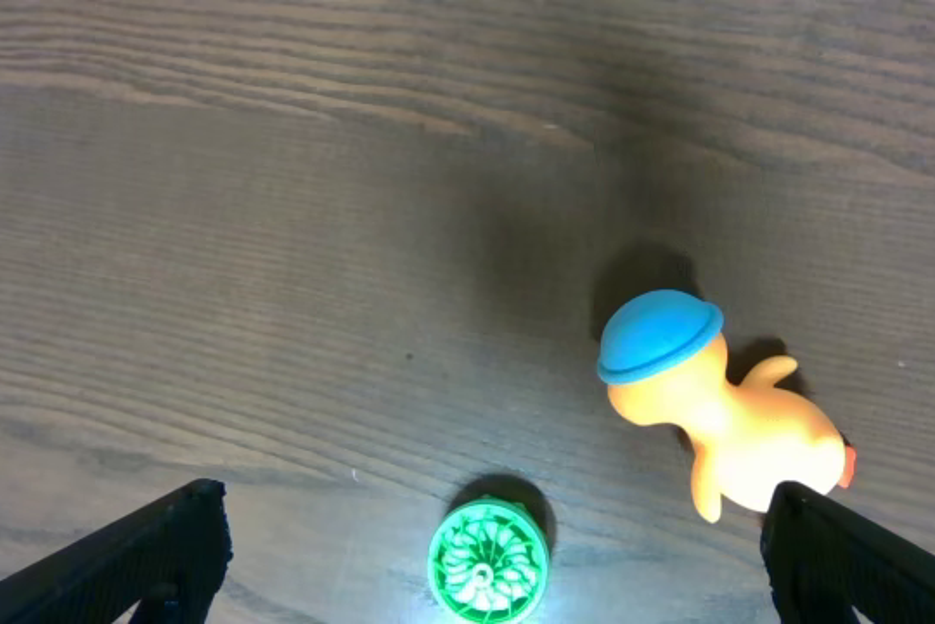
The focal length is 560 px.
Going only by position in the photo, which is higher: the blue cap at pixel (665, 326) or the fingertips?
The blue cap at pixel (665, 326).
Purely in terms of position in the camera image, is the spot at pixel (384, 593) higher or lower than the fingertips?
Lower.
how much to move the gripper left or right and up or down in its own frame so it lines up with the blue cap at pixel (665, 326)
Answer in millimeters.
Right 68 mm and down 26 mm.
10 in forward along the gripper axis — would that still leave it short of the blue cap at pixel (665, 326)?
No.
